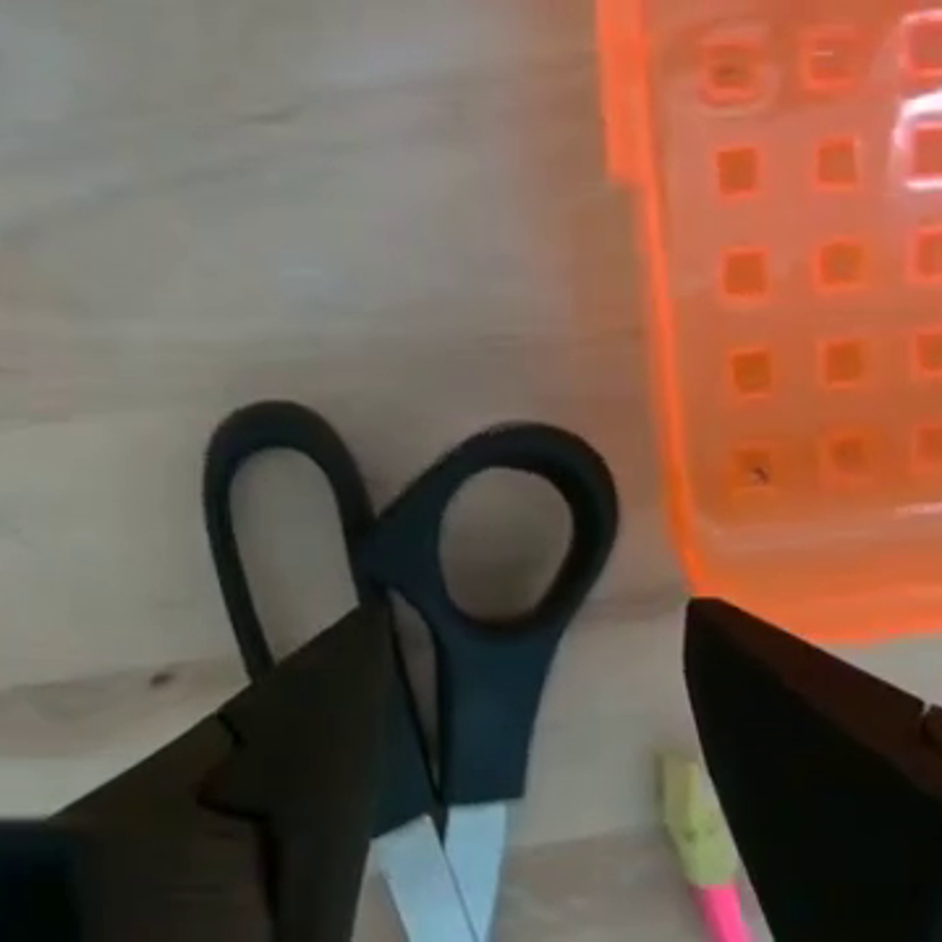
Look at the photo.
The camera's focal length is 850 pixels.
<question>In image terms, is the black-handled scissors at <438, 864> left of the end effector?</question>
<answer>Yes</answer>
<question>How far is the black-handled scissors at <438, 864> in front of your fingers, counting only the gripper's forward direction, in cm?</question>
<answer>Still 3.0 centimetres.</answer>
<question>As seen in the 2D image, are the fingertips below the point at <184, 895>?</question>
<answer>No.</answer>
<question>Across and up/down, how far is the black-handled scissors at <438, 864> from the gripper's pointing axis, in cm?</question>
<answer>The gripper should go 1.3 centimetres left and 6.8 centimetres down.</answer>
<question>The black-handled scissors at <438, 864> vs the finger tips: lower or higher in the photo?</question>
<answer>In the photo, the black-handled scissors at <438, 864> appears lower than the finger tips.</answer>
